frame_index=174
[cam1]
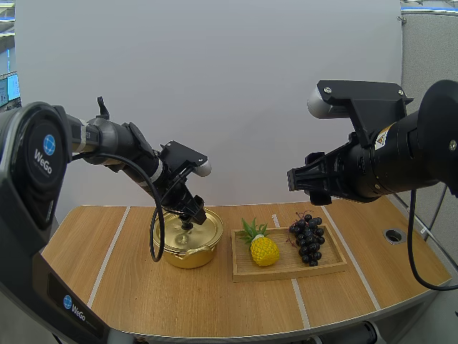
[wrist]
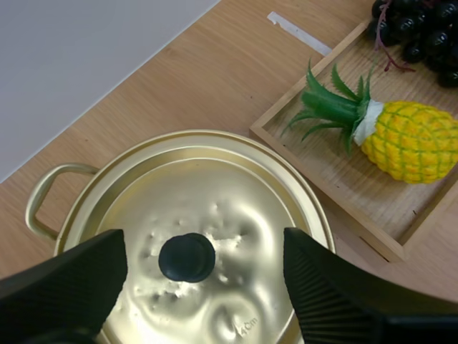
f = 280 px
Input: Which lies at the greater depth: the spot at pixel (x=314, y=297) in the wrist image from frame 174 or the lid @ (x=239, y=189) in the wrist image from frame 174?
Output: lid @ (x=239, y=189) in the wrist image from frame 174
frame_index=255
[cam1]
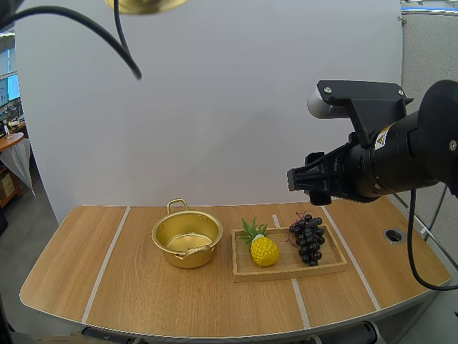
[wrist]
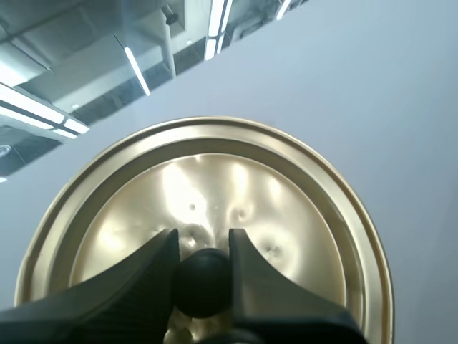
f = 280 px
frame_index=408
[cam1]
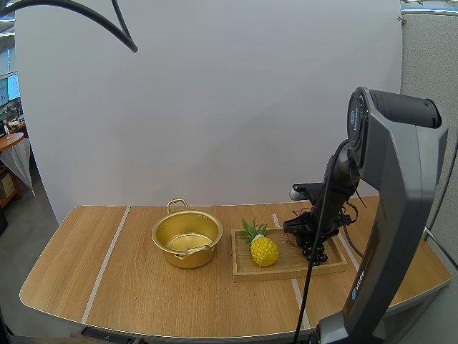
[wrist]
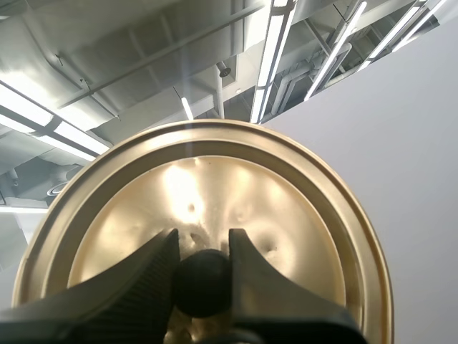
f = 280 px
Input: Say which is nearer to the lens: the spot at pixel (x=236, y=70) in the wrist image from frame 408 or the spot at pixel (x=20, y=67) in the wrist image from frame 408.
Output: spot at pixel (x=20, y=67) in the wrist image from frame 408
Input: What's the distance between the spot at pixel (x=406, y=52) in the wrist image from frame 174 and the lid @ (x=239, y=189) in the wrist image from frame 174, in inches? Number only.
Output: 8.6
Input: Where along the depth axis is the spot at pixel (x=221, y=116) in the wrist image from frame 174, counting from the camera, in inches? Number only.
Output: 11.0
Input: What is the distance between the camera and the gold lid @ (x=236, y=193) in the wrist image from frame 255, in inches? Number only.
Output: 5.8
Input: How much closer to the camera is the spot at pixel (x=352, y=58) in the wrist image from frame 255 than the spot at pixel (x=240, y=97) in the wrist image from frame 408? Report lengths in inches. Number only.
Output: 148.5
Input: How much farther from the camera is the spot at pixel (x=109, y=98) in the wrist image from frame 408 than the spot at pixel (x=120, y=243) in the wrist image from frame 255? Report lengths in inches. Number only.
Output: 84.2
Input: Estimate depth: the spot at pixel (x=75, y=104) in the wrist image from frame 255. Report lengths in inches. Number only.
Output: 93.0
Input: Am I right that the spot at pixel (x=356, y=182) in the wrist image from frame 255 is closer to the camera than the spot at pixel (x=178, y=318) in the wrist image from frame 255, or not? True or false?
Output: false
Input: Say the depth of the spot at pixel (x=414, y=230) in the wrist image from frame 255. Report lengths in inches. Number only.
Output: 17.4
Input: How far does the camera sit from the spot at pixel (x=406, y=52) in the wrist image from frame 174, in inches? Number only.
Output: 10.4
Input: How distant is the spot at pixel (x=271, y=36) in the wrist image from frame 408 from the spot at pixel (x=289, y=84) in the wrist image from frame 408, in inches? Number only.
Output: 65.0
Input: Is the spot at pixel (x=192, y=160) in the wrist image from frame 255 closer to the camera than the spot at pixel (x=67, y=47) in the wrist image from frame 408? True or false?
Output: true
